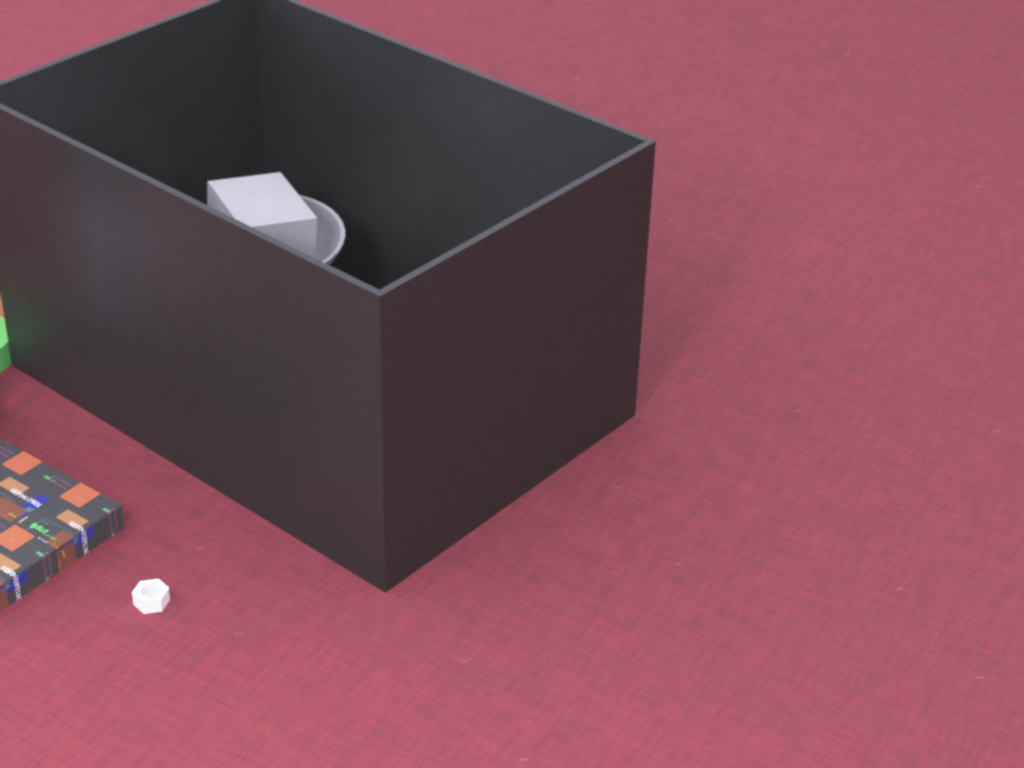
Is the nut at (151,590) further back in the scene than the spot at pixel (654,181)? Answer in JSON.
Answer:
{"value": false}
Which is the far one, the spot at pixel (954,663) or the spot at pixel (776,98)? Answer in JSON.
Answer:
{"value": "spot at pixel (776,98)"}
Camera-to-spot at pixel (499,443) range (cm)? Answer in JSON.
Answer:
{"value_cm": 120.1}
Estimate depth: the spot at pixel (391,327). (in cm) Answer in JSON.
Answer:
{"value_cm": 106.0}
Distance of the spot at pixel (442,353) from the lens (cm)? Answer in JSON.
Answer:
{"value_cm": 111.0}
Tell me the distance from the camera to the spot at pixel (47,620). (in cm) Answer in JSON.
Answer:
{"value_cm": 113.6}
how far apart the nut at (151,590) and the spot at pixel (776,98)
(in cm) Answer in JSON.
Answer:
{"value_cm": 87.4}
